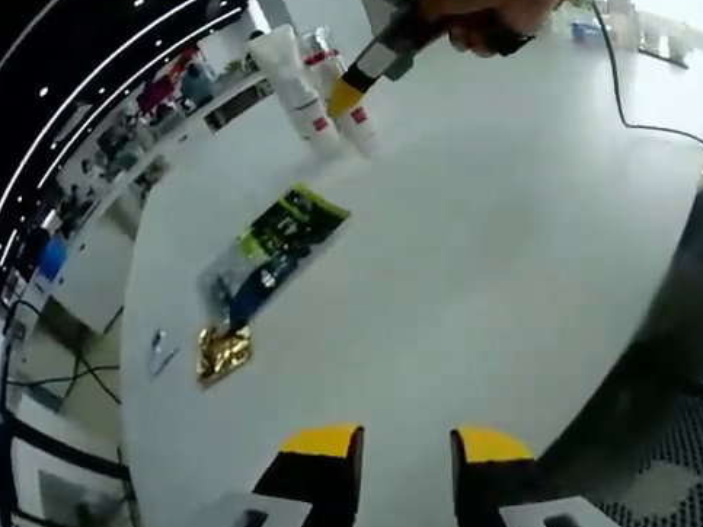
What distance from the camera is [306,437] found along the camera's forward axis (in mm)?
97

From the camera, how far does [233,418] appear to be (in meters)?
0.192

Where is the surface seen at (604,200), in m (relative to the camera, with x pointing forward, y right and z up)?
(0.177, 0.193, 0.056)

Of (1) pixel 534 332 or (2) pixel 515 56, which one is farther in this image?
(2) pixel 515 56

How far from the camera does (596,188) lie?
188mm

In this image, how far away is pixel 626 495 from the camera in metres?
0.066

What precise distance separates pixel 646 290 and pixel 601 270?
0.115 feet

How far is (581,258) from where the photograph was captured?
0.521ft

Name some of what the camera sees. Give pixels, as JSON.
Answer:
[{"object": "thin black cable", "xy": [619, 101]}]

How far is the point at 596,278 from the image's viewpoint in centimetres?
14.6

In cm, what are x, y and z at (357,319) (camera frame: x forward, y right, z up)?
(20.2, 0.4, -3.7)

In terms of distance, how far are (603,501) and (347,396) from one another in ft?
0.503

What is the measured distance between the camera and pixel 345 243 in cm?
25.5

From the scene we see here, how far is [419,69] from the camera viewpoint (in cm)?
55.3

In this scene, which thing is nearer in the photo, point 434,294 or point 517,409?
point 517,409

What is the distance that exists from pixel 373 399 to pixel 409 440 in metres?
0.032

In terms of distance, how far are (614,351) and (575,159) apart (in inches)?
7.49
